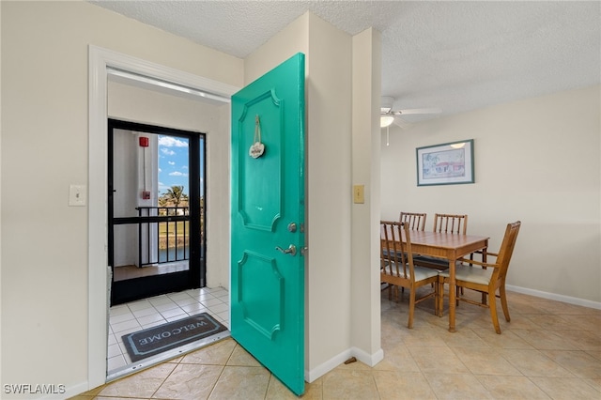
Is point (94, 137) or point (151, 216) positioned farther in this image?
point (151, 216)

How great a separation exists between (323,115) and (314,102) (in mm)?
111

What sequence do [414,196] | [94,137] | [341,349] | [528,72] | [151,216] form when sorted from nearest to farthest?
1. [94,137]
2. [341,349]
3. [528,72]
4. [151,216]
5. [414,196]

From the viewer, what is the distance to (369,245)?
1.89 m

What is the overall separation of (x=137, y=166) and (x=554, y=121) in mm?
4865

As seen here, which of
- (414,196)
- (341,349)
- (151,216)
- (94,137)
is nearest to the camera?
(94,137)

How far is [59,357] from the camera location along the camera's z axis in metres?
1.54

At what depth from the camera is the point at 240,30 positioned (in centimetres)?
190

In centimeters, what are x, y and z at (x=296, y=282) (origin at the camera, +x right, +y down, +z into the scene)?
(-2, 48, 158)

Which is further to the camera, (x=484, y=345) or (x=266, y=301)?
(x=484, y=345)

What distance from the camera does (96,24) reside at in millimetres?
1653

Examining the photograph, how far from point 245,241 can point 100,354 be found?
1.10 metres

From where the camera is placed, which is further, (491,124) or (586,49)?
(491,124)

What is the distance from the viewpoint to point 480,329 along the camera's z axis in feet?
7.96

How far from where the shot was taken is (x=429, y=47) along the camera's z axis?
2148 mm

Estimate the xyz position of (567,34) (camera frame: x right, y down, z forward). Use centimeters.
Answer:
(193, -120, 195)

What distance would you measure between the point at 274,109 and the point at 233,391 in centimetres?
176

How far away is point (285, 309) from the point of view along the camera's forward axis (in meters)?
1.67

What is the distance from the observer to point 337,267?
192 centimetres

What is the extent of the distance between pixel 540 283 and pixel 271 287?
3.39m

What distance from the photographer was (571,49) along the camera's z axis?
7.07 ft

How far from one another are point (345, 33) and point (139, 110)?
234 cm

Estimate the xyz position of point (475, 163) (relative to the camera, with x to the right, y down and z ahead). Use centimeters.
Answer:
(238, -49, 368)
